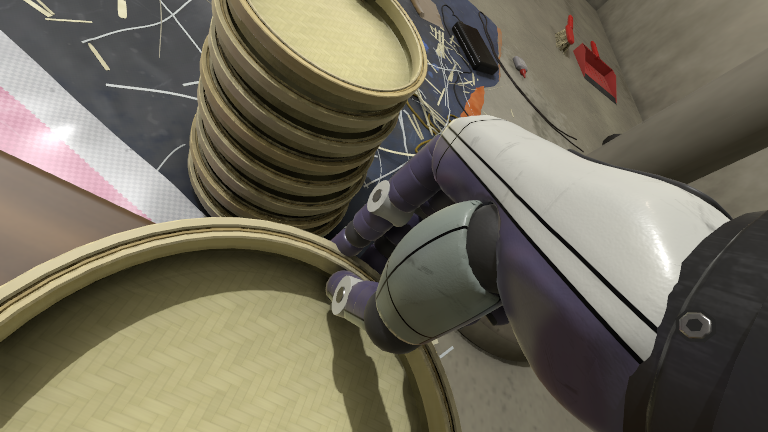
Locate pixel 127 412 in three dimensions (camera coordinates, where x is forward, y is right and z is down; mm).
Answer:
(124, -90, 69)

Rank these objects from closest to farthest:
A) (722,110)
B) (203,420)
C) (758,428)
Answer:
(758,428), (203,420), (722,110)

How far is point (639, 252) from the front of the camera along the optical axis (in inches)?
2.12

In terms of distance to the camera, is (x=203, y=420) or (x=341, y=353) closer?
(x=203, y=420)

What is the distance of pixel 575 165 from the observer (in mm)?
76

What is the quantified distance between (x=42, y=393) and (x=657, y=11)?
2936 millimetres

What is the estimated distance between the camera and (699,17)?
71.61 inches

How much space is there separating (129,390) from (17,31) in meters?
0.44

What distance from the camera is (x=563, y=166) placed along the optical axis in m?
0.08

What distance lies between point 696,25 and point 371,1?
7.444 ft

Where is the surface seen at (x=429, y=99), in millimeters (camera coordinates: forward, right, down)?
(745, 96, -245)

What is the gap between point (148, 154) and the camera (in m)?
0.38

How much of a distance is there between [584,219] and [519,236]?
0.01 metres

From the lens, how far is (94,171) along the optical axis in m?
0.34

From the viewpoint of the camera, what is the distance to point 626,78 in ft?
6.72

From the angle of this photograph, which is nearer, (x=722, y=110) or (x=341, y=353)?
(x=341, y=353)

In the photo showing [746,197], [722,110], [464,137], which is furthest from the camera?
[746,197]

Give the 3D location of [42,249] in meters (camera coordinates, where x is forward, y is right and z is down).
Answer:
(0.156, -0.150, 0.015)

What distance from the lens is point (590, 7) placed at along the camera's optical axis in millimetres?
2616

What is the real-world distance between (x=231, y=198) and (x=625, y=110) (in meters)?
1.94

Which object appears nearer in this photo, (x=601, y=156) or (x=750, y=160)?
(x=601, y=156)

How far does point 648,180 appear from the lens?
0.07m

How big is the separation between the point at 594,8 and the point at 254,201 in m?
3.29
